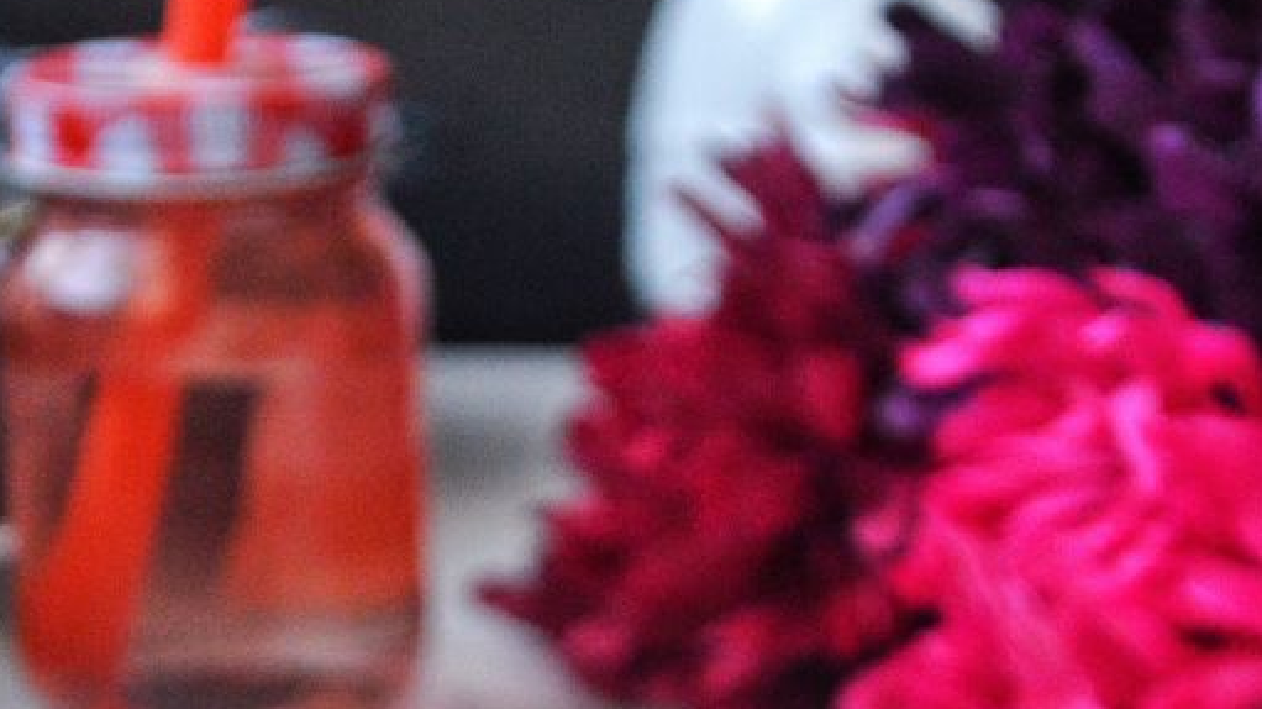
the red polka dot lid at <193, 112> overall length (inches): 2.7
distance from camera to the pink flower at <729, 487> (inches): 33.7
